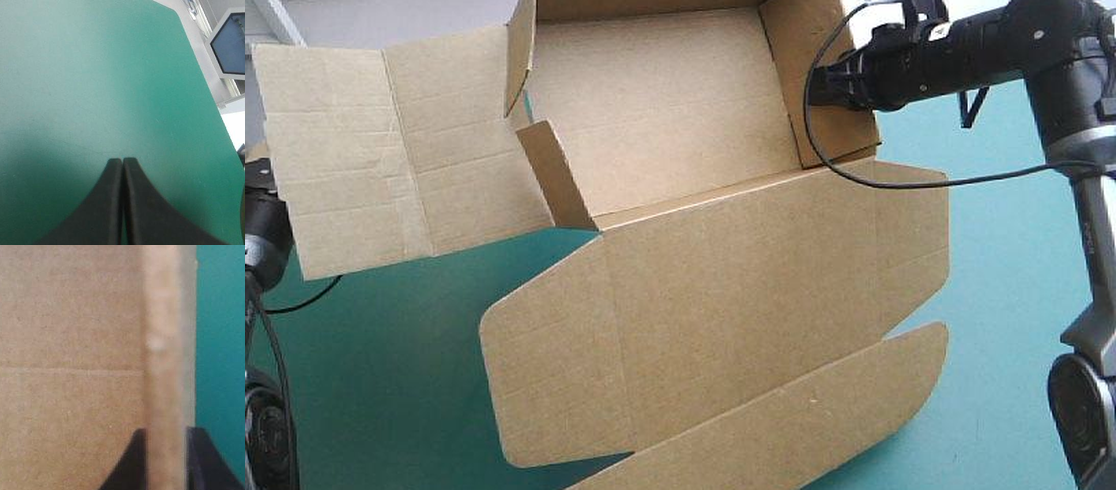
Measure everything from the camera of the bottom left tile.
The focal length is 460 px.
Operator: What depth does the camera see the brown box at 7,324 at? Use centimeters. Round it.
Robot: Roughly 17 cm
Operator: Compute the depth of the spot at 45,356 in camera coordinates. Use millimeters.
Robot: Roughly 169 mm
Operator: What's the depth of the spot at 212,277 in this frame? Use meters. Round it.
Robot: Roughly 0.47 m
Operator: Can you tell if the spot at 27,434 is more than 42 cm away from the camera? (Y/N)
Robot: N
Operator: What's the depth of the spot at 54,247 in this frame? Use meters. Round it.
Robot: Roughly 0.16 m
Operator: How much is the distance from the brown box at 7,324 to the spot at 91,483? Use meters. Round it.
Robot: Roughly 0.07 m
